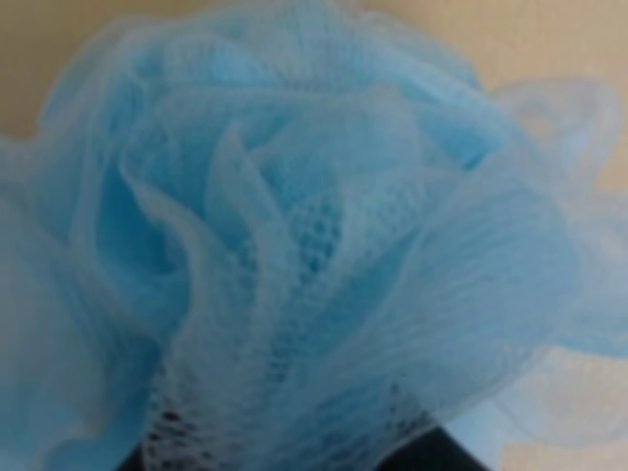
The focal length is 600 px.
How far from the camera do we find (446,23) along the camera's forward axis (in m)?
0.184

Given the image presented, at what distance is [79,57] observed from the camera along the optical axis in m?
0.173

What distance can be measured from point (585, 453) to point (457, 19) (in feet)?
0.512

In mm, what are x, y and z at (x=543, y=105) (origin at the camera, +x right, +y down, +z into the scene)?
(70, -45, 191)

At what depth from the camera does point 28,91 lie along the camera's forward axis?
0.573 feet

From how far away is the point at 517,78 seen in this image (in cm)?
18.9

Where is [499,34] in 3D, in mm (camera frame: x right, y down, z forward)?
(55, -65, 186)

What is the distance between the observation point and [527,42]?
0.188 metres

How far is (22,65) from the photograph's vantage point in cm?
17.3

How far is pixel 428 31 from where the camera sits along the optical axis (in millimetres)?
183

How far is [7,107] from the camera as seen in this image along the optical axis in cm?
17.5

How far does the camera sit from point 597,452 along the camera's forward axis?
0.716 feet

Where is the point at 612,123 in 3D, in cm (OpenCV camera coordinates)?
(9.3, -4.0, 19.4)
